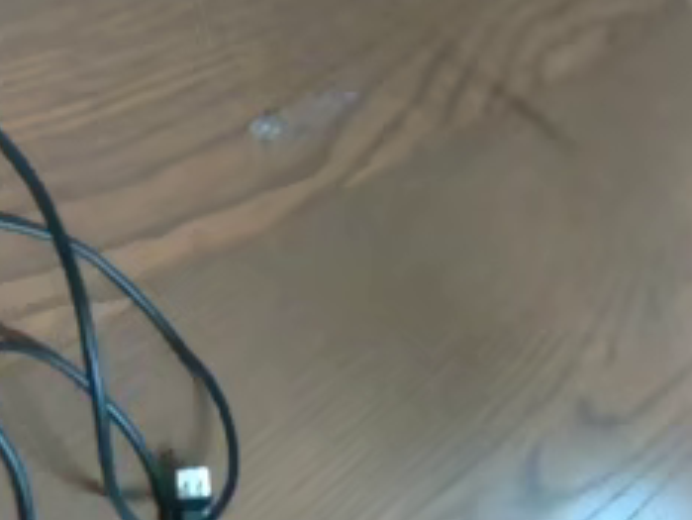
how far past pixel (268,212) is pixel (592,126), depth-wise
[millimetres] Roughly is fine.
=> 227
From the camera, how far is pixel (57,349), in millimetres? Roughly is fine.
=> 377
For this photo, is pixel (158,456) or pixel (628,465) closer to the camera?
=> pixel (158,456)
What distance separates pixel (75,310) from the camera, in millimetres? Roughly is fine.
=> 382
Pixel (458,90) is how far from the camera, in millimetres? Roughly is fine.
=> 602
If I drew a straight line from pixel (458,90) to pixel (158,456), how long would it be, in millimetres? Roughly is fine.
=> 315
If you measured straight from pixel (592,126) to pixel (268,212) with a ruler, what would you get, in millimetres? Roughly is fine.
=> 318
